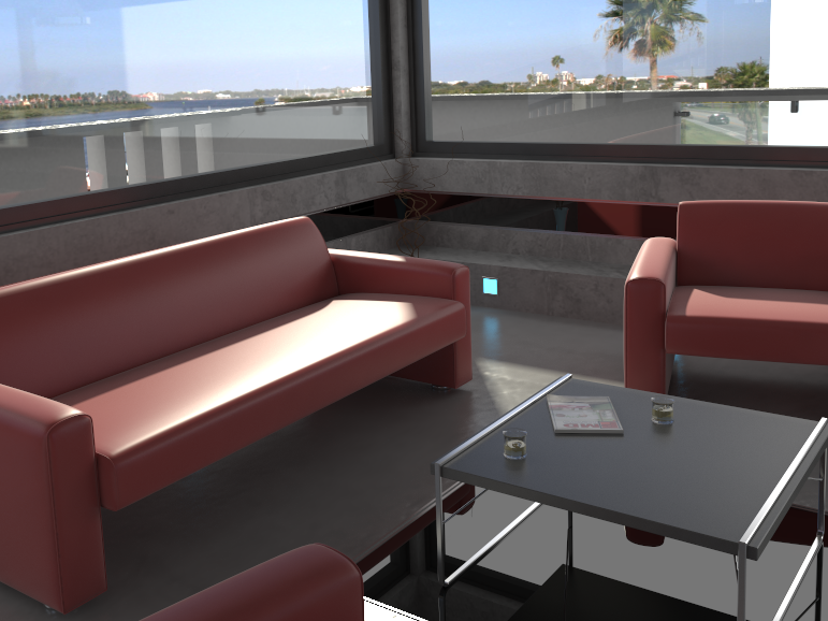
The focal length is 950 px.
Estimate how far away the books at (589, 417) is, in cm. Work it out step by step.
Edge pixels: (550, 415), (617, 416)
Actual span: about 24.1 cm
Span in the image = sqrt((617 - 550)^2 + (416 - 415)^2) = 67 px
Depth = focal length * actual span / span in the image = 950 * 24.1 / 67 = 341.7 cm
